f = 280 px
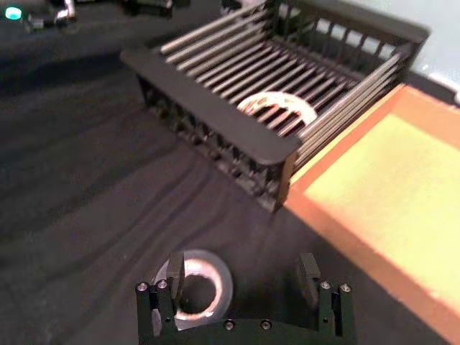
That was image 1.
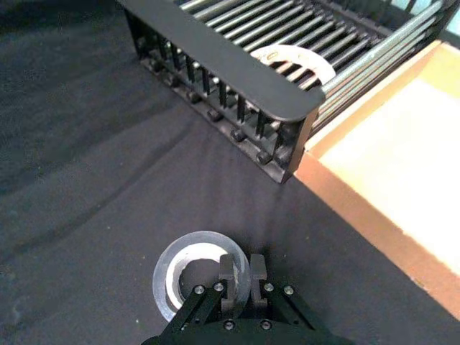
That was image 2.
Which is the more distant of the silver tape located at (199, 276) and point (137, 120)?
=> Point (137, 120)
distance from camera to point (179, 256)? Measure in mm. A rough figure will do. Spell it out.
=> One hundred eighty-five millimetres
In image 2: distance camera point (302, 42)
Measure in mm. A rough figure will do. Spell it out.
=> Three hundred eighteen millimetres
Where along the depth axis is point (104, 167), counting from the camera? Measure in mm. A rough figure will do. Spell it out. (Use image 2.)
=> Two hundred forty-six millimetres
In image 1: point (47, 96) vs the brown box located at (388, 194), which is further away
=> Point (47, 96)
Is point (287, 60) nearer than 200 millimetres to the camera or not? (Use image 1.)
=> No
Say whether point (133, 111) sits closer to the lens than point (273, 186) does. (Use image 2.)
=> No
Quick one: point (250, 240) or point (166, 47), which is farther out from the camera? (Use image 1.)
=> Point (166, 47)
